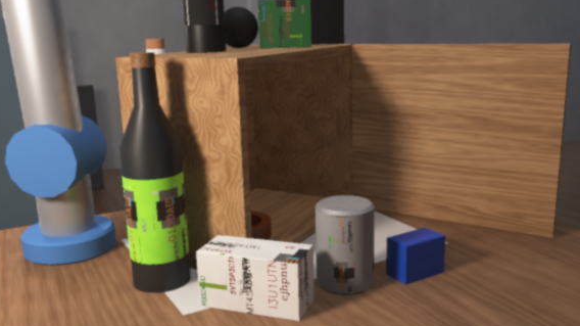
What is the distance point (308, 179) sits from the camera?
1.10 metres

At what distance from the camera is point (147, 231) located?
0.73m

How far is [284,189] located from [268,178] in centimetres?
4.0

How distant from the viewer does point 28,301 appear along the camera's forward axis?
742mm

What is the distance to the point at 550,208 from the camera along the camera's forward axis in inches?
35.00

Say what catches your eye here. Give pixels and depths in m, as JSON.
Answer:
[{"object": "can", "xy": [344, 244], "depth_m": 0.715}, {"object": "ball", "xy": [240, 27], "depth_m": 0.944}, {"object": "box", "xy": [256, 276], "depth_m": 0.679}]

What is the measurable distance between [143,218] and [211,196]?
3.77 inches

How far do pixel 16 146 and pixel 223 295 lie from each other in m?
0.37

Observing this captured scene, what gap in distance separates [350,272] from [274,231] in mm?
224

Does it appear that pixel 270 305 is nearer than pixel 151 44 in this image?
Yes

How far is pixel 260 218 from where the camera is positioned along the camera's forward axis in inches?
35.96

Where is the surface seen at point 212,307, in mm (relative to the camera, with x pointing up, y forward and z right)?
(-174, 710, -93)

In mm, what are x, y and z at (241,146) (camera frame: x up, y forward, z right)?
(20, 740, -61)

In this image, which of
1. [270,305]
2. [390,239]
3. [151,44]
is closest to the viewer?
[270,305]

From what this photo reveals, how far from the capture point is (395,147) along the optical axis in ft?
3.30

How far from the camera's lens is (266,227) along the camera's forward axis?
0.88 metres

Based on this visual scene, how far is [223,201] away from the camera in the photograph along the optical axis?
0.77 m

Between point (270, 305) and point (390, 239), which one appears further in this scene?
point (390, 239)
